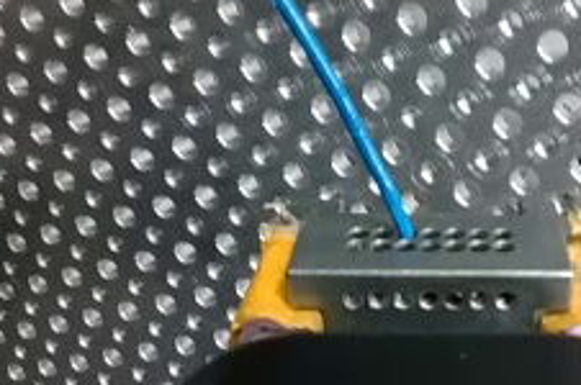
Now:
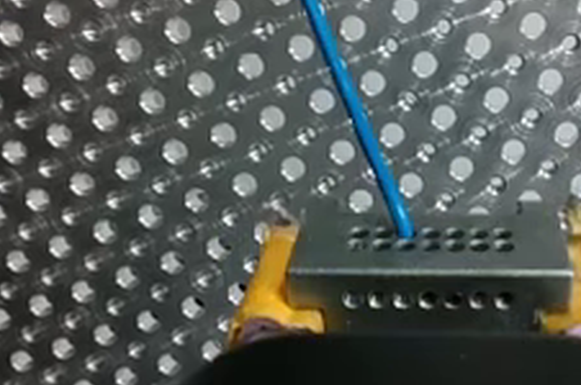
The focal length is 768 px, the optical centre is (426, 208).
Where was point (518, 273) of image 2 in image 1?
moved
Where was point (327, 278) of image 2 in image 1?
moved
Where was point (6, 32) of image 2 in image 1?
out of view
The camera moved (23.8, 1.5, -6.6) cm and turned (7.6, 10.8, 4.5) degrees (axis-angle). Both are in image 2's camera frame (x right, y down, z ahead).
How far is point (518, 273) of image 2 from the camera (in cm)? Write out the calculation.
Same point in image 1: it moved, so can't triangulate
Estimated depth ~ 12.3 cm
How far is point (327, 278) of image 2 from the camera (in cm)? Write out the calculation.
Same point in image 1: it moved, so can't triangulate
Estimated depth ~ 12.5 cm
